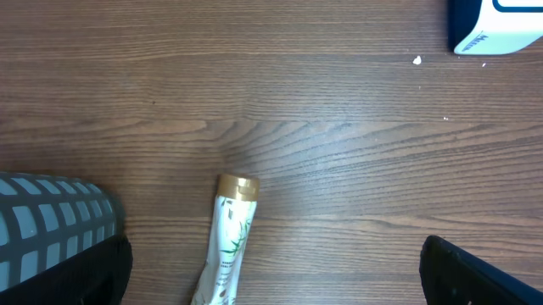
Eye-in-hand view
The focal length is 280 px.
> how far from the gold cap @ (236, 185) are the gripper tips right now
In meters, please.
0.211 m
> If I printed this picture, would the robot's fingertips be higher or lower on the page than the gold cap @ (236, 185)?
lower
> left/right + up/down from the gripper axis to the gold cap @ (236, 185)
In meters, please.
left by 0.040 m, down by 0.093 m
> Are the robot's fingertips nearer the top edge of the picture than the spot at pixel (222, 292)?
yes
